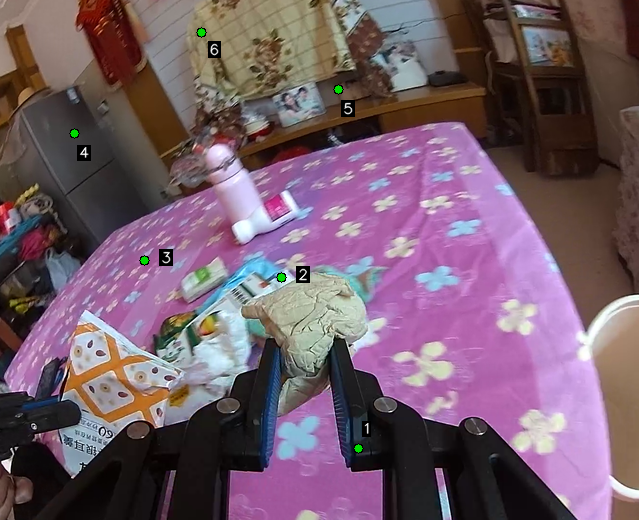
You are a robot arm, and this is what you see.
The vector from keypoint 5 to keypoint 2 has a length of 1524 mm.
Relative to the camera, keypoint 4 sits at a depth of 1328 mm.
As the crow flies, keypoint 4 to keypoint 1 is 2240 mm.
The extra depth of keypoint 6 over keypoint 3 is 549 mm.
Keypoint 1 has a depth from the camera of 65 mm.
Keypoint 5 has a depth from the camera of 1496 mm.
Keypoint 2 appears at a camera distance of 351 mm.
